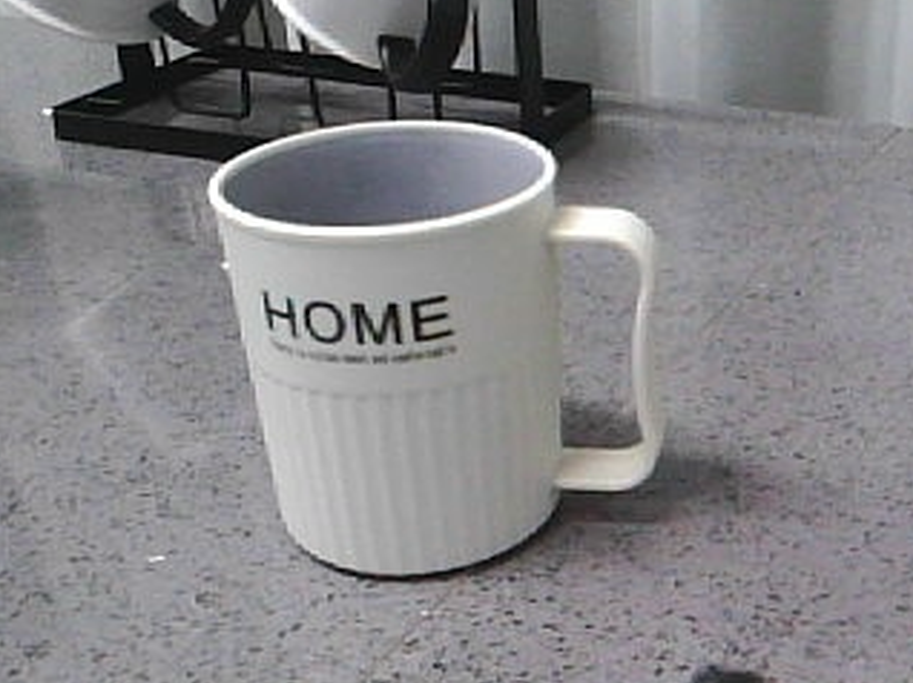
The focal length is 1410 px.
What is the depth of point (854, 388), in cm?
45.2
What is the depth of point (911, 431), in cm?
42.8
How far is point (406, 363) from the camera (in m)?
0.328
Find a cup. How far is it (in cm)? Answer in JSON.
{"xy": [394, 248], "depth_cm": 31.2}
